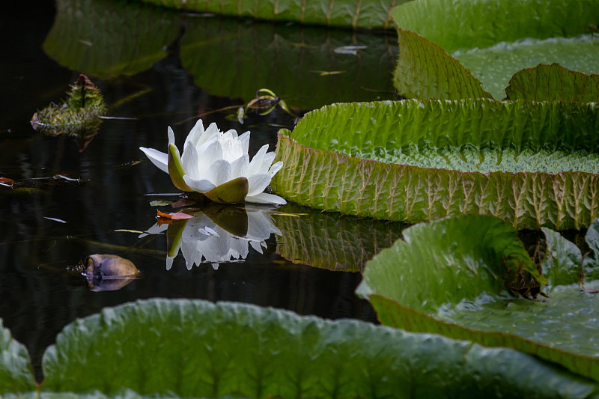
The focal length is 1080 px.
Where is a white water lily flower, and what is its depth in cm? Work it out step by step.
Position in the image: (219, 165)
Opposite edges: (139, 147), (284, 200)
Size in the image = √((284 − 139)² + (200 − 147)²) = 154 px
Real size ≈ 25.8 cm
Depth = focal length × real size / size in the image = 1080 × 25.8 / 154 = 180.9 cm
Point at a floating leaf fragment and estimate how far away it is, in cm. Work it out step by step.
Position in the image: (174, 215)
Opposite edges: (158, 214), (192, 216)
Size in the image = √((192 − 158)² + (216 − 214)²) = 34 px
Real size ≈ 5.7 cm
Depth = focal length × real size / size in the image = 1080 × 5.7 / 34 = 181.1 cm
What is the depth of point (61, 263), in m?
1.586
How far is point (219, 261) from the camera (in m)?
1.621
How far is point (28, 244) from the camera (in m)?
1.643
